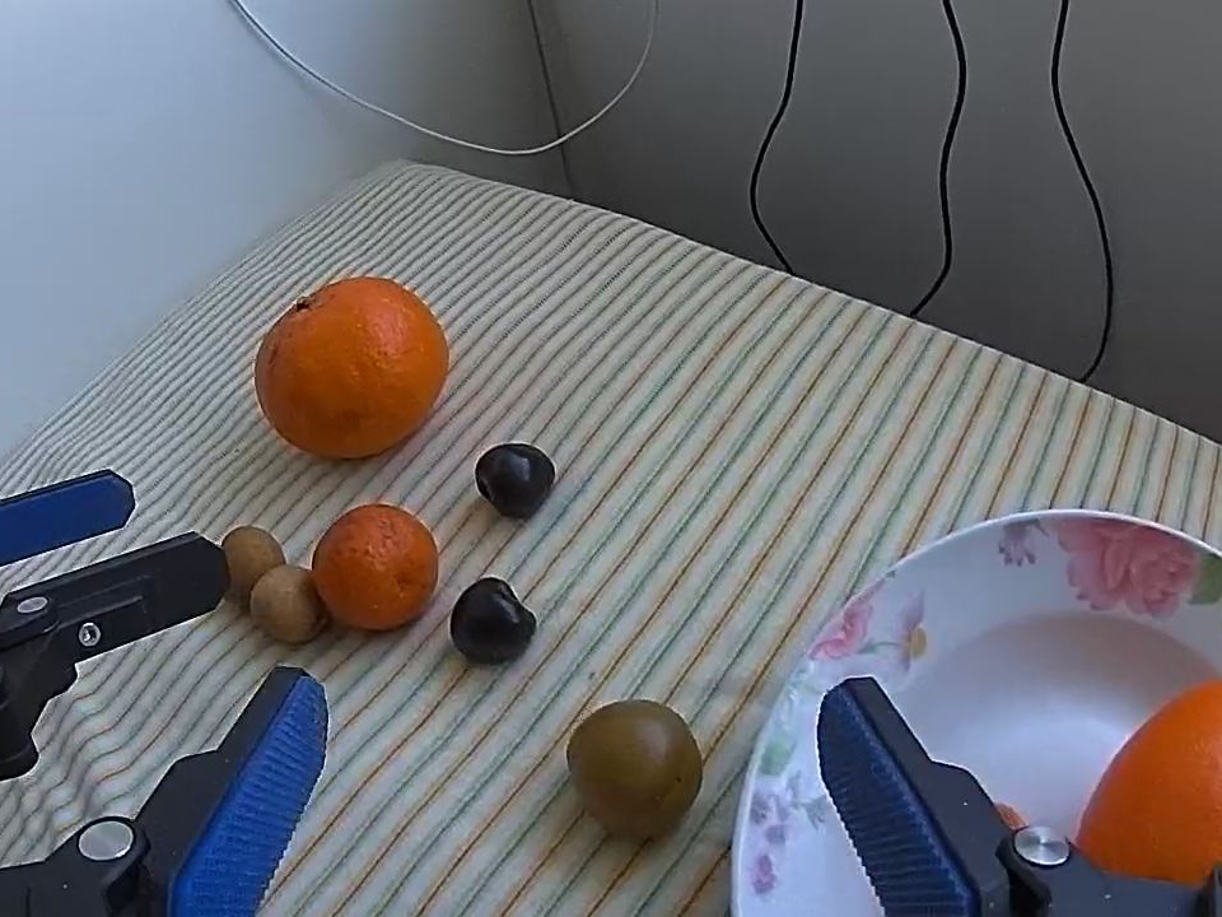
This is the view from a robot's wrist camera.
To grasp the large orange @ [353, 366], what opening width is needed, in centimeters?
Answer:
6.9 cm
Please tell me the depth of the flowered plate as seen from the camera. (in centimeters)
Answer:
17.6 cm
